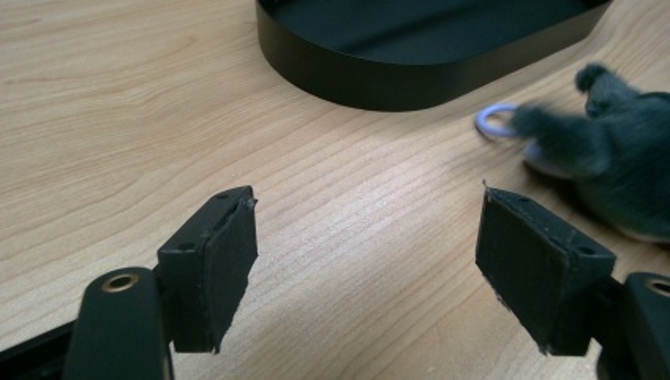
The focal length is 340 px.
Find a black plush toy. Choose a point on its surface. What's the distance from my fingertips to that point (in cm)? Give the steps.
Where the fingertips would meet: pixel (364, 213), depth ≈ 11.4 cm
Black plush toy: pixel (604, 149), depth ≈ 13.7 cm
Forward = object depth - fingertip depth = 13.7 - 11.4 = 2.3 cm
Right of the fingertips ≈ 9.9 cm
Down from the fingertips ≈ -2.4 cm
Straight-line distance = √(forward² + right² + down²) = √(2.3² + 9.9² + (-2.4)²) = 10.4 cm
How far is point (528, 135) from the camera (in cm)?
14.1
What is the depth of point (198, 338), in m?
0.07
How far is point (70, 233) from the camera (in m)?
0.13
